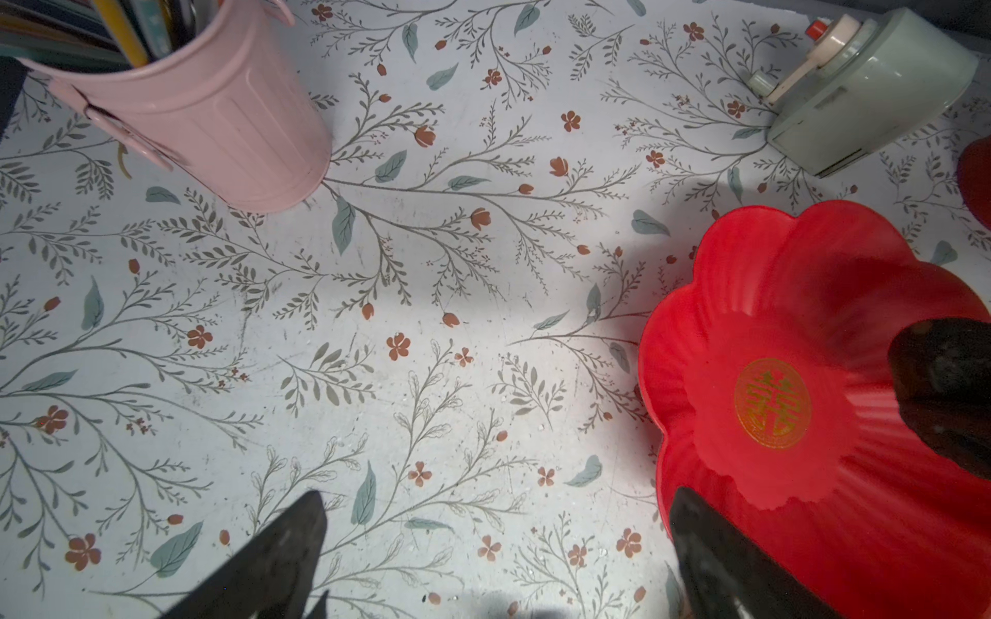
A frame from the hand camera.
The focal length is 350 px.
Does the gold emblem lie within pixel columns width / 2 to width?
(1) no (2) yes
2
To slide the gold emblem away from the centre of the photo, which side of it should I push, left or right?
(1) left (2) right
1
